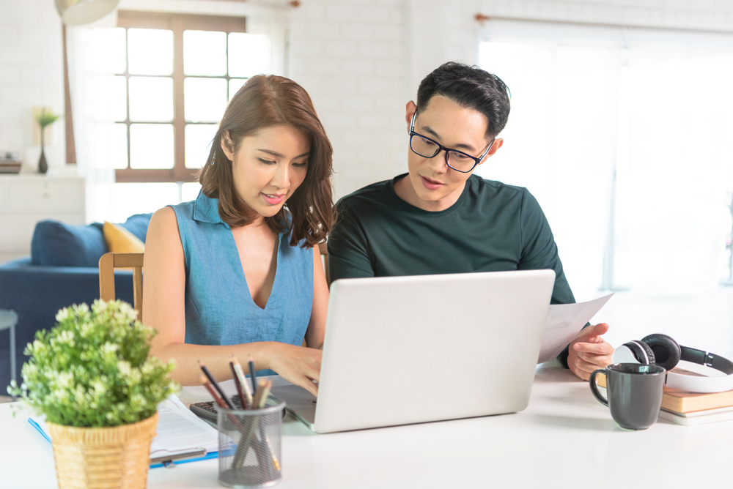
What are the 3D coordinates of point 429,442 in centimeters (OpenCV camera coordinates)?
(9, 28, 92)

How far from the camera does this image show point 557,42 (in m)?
5.23

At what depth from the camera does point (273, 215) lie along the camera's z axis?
4.75 ft

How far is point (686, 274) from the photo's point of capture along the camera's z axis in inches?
221

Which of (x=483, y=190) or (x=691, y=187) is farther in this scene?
(x=691, y=187)

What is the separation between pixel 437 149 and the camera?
1.51 metres

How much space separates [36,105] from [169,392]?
445cm

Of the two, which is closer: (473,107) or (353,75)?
(473,107)

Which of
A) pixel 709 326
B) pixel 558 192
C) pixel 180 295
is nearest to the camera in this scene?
pixel 180 295

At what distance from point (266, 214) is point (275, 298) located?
193mm

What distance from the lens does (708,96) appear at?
5.54 metres

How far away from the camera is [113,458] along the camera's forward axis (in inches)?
25.7

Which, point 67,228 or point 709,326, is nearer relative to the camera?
point 67,228

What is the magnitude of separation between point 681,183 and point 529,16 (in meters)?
1.92

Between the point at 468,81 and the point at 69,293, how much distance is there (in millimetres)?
2098

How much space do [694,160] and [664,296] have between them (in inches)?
46.5

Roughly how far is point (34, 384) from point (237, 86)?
4.44 metres

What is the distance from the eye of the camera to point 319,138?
1315mm

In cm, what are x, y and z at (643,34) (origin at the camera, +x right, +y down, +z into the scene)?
(229, -174, 541)

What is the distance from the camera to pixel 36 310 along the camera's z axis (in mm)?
2891

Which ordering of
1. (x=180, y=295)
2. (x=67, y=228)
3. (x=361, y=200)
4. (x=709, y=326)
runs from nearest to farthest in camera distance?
(x=180, y=295)
(x=361, y=200)
(x=67, y=228)
(x=709, y=326)

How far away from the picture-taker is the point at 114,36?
4523mm

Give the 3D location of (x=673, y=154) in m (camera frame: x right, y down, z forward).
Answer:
(2.58, -0.75, 5.49)
